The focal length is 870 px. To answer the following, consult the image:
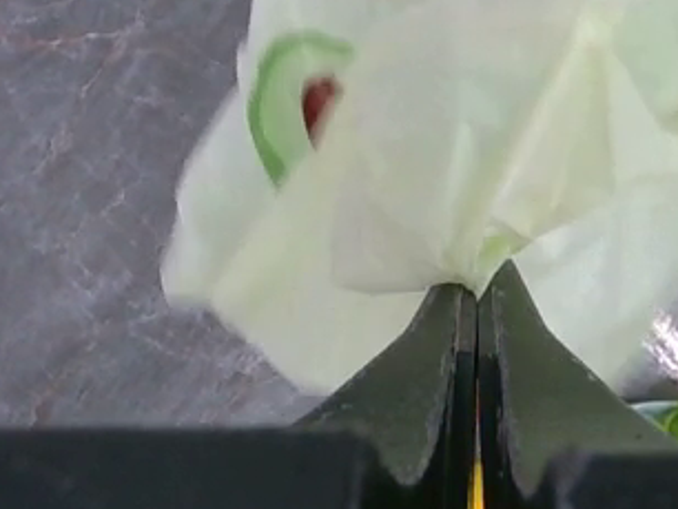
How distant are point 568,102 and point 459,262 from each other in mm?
31

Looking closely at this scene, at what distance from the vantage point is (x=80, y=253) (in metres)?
0.45

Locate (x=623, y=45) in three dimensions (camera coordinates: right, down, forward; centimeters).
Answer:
(4.7, -3.5, 13.6)

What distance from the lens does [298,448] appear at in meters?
0.04

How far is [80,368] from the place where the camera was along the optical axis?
0.45m

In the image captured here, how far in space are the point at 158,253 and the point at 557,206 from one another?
33.6cm

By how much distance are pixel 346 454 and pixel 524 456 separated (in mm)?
37

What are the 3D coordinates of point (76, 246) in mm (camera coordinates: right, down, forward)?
(-126, -5, 452)

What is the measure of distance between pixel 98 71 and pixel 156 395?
16.3 centimetres

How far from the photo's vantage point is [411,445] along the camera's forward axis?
76mm

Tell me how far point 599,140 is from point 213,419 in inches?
13.25

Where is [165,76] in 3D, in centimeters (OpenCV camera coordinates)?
(-8.7, -9.1, 45.4)

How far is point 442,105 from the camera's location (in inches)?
5.51

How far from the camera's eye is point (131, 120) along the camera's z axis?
45.4cm

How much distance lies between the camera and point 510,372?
0.314 ft

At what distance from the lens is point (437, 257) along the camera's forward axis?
13.9 centimetres

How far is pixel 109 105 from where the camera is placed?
0.46m
